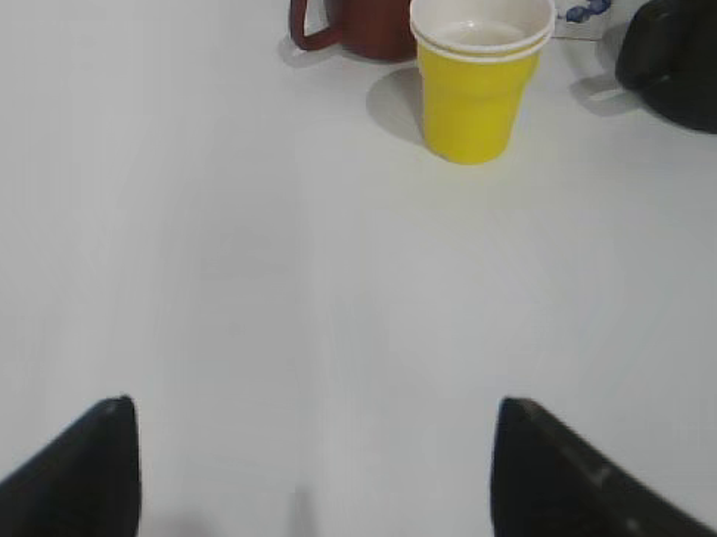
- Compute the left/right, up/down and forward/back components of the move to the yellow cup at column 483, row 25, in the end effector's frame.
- 9.9 centimeters to the right; 5.0 centimeters up; 32.2 centimeters forward
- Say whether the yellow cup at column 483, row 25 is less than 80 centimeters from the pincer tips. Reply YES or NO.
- YES
